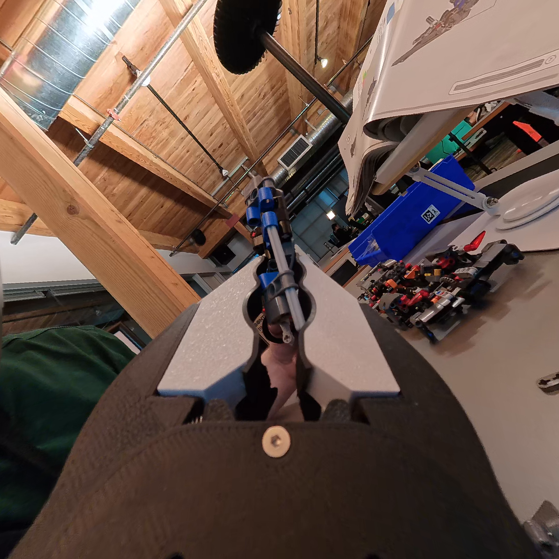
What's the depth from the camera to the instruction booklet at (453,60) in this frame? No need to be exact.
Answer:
Close to 20 centimetres.
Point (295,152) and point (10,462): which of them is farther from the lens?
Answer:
point (295,152)
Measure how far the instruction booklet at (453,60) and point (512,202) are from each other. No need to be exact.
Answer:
The distance is about 25 centimetres.
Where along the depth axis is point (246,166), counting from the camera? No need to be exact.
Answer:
Its depth is about 489 centimetres.
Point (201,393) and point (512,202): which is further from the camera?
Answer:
Point (512,202), by depth.
